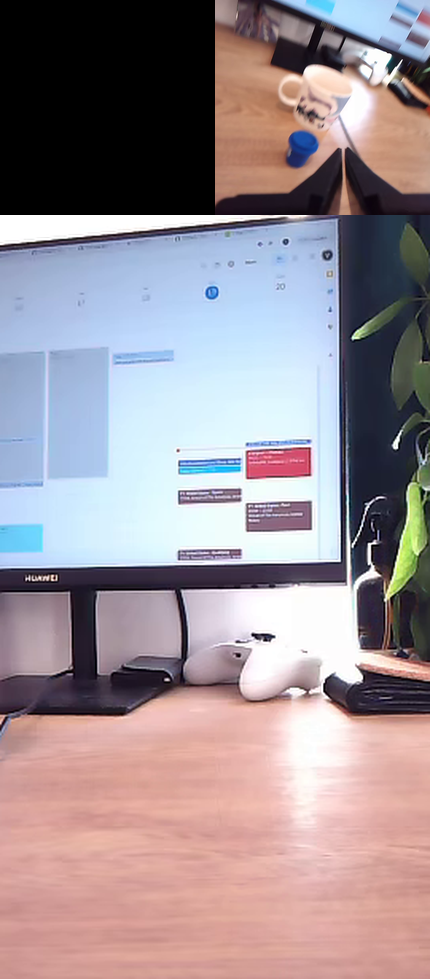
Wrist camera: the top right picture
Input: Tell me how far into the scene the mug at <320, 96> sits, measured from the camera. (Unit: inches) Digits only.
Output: 11.4
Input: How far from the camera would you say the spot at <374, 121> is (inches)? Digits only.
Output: 17.0
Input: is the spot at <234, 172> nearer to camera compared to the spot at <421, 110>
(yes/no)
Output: Yes.
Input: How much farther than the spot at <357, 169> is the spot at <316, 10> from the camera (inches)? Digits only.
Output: 13.0
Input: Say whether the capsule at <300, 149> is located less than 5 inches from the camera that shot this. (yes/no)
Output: No.
